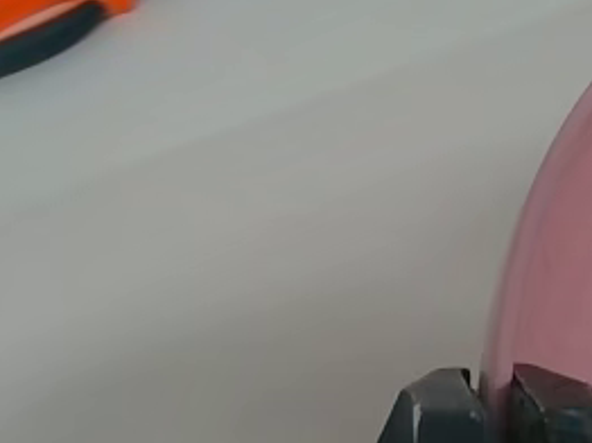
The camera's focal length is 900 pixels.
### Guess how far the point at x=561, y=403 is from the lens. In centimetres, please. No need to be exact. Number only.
8

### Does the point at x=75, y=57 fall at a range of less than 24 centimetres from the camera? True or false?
false

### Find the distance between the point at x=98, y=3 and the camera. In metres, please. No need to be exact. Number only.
0.49

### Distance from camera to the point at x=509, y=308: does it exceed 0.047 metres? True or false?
true

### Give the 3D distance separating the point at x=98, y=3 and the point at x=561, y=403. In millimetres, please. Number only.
448

